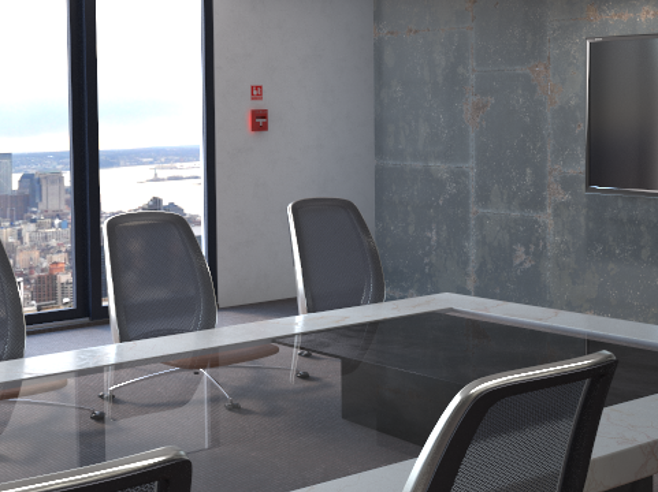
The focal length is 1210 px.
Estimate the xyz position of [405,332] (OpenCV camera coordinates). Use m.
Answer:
(0.28, 0.32, 4.54)

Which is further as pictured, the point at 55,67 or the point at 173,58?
the point at 173,58

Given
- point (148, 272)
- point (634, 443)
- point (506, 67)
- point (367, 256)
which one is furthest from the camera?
point (506, 67)

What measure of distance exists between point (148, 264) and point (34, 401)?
131 cm

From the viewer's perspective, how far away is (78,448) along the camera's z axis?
3015mm

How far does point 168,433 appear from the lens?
3162 millimetres

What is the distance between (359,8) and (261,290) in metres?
2.51

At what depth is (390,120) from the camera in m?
9.05

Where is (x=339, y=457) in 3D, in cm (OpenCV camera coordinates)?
(2, 51, 298)

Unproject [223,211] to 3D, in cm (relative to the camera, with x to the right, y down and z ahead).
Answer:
(-82, -27, 937)

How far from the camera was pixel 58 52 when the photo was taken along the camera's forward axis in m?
8.37

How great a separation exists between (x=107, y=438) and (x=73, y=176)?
564 cm

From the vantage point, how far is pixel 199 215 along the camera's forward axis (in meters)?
9.26

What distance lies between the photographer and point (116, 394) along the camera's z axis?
11.7 feet

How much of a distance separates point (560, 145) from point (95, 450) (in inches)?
216

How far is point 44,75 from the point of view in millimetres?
8315

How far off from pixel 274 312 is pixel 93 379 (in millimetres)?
5481

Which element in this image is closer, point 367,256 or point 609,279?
point 367,256

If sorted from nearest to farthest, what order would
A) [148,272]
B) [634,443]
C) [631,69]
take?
[634,443] < [148,272] < [631,69]

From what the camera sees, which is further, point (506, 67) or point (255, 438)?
point (506, 67)

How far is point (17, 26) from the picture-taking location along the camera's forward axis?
813 centimetres

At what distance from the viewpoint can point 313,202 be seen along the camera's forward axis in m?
5.45

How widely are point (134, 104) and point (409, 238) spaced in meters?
2.24
